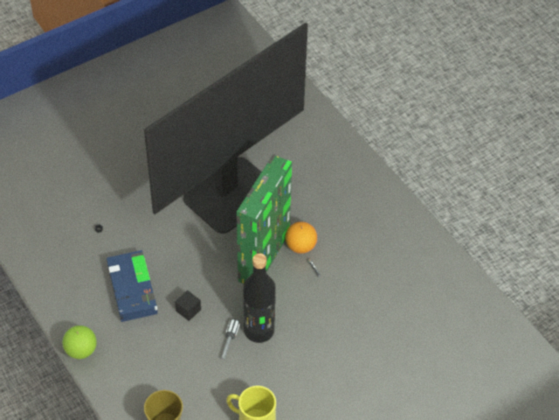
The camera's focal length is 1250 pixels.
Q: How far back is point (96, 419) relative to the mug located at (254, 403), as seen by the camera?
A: Relative to the camera, point (96, 419) is deeper than the mug located at (254, 403) by 78 cm.
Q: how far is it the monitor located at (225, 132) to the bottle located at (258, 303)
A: The actual distance between the monitor located at (225, 132) and the bottle located at (258, 303) is close to 46 cm.
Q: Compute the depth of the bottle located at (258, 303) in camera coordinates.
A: In this image, the depth of the bottle located at (258, 303) is roughly 290 cm.
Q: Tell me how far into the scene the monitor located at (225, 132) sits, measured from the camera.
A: Measured from the camera, the monitor located at (225, 132) is 309 cm away.
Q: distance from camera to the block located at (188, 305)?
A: The photo places the block located at (188, 305) at a depth of 305 cm.
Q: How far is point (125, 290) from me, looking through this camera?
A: The camera sees point (125, 290) at a depth of 309 cm.
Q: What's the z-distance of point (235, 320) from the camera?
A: The camera depth at point (235, 320) is 305 cm.
